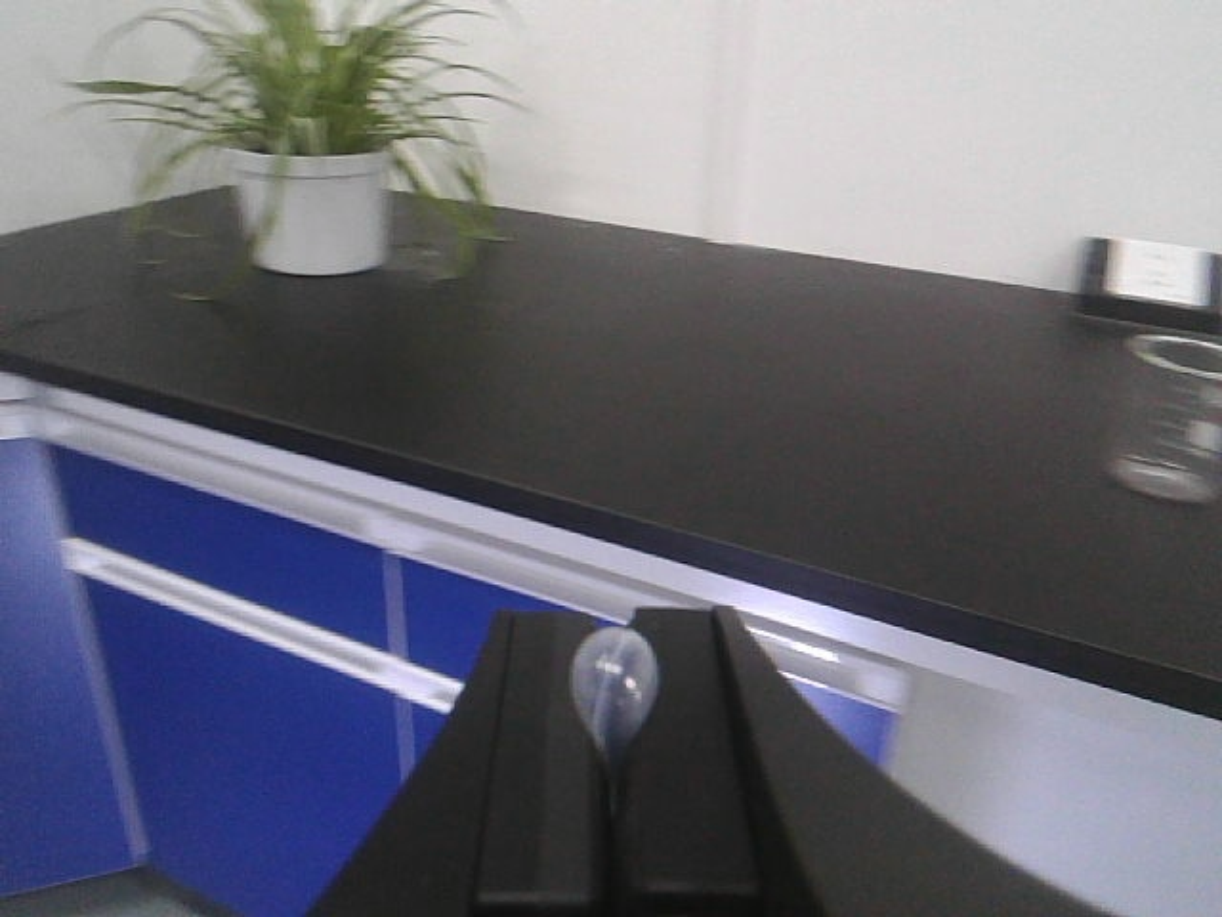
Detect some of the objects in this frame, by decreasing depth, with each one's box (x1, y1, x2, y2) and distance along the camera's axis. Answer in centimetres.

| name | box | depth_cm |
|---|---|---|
| potted green plant | [74, 0, 500, 275] | 94.0 |
| clear glass jar | [1109, 334, 1222, 502] | 62.8 |

